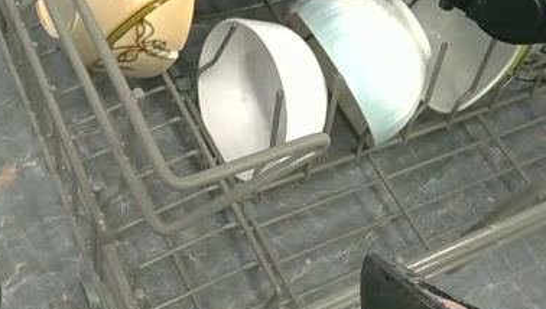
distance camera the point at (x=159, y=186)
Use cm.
Around 46.2 cm
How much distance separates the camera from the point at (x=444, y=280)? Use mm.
Around 476 mm
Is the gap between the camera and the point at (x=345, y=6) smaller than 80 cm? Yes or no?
Yes
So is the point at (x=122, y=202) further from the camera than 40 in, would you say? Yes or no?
No
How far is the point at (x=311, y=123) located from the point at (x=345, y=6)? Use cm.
Around 8.1 cm
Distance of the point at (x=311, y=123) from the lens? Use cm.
Around 39.3 cm
